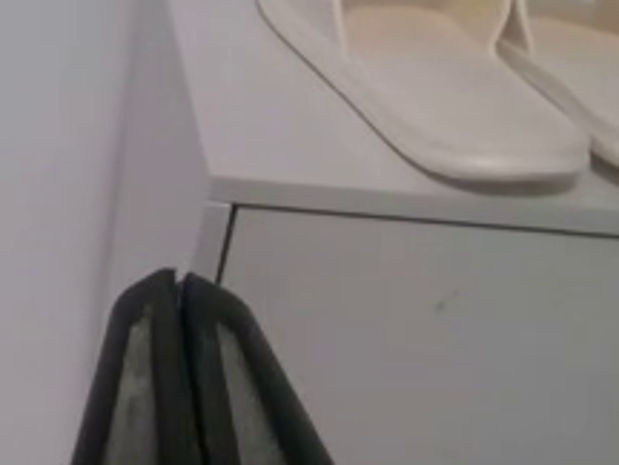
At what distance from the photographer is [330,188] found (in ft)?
1.162

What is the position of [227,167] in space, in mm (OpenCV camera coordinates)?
(-31, -23, 345)

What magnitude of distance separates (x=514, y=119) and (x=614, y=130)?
4.0 cm

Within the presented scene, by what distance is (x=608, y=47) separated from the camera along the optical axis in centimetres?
49.5

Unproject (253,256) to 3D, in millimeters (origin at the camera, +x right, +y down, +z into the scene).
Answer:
(-23, 10, 360)

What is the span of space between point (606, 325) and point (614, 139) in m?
0.079

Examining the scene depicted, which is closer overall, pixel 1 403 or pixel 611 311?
pixel 611 311

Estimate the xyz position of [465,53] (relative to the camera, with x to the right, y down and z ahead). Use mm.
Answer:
(66, -79, 457)

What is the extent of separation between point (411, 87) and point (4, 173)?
0.351 metres

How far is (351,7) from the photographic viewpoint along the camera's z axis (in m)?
0.483

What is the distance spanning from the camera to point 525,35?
47.0cm

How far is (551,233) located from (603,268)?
0.032m

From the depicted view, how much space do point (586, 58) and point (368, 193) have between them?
16.6 cm

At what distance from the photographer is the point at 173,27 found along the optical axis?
1.510ft

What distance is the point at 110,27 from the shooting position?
2.045 ft

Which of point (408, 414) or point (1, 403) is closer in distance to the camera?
point (408, 414)

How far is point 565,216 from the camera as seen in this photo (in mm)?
391

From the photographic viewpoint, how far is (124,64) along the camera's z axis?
0.637 metres

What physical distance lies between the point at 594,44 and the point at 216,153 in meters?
0.225

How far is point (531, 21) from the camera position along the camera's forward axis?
498 millimetres
